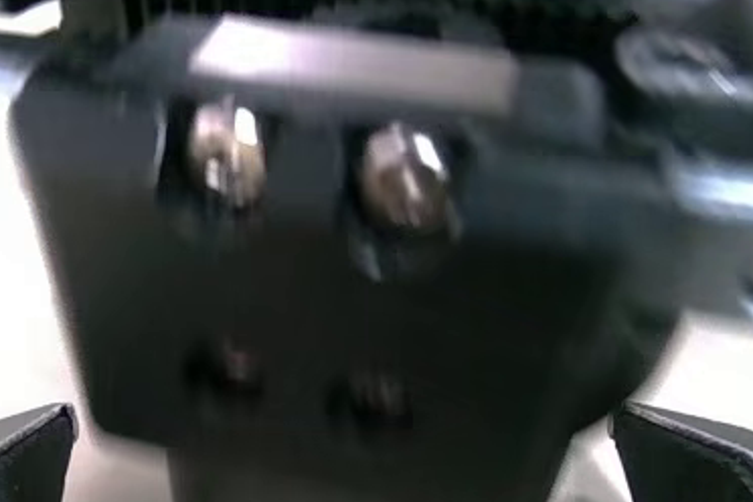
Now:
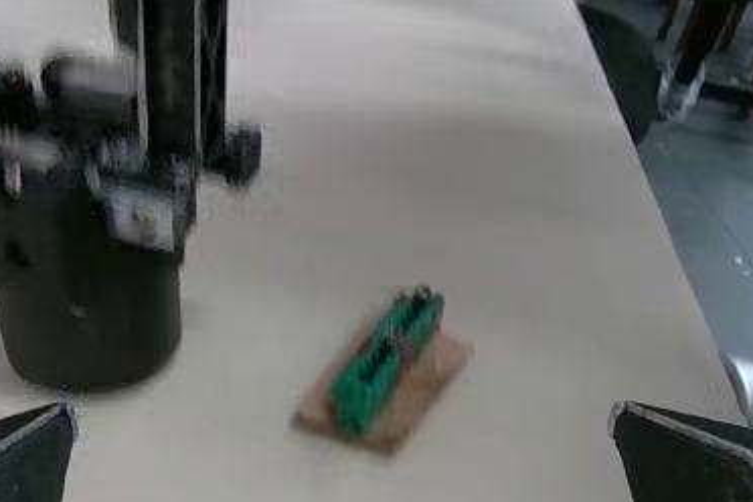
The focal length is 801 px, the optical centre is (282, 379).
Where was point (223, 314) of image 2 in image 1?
hidden
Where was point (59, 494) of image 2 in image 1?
on the gripper
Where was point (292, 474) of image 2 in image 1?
out of view
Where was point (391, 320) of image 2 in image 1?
out of view
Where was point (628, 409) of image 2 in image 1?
on the gripper
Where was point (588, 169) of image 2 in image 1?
out of view
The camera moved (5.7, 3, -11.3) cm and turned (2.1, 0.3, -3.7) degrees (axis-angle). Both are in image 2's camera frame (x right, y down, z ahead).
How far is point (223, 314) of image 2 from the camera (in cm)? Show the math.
In image 1: hidden, so can't triangulate
Depth ≈ 22.9 cm
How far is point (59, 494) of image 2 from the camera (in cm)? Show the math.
In image 1: it moves with the camera, so can't triangulate
Depth ≈ 9.7 cm
